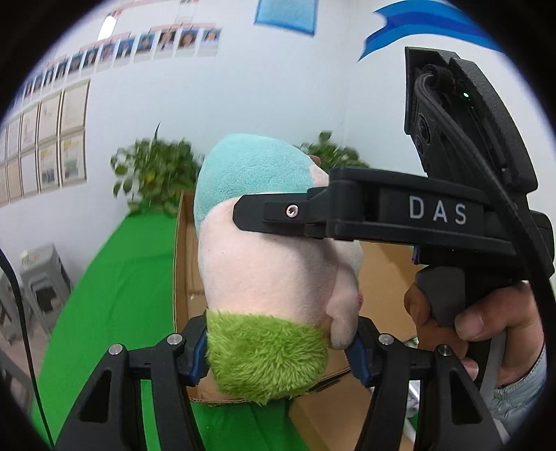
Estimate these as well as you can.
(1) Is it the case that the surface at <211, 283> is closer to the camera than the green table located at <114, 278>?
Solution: Yep
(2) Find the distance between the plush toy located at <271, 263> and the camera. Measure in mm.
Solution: About 90 mm
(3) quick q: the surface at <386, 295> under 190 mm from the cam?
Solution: Nope
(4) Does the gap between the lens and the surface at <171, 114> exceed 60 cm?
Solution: Yep
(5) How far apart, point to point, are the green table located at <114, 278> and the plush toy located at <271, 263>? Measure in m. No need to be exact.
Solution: About 0.46 m
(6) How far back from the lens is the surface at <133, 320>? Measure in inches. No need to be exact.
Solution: About 11 in
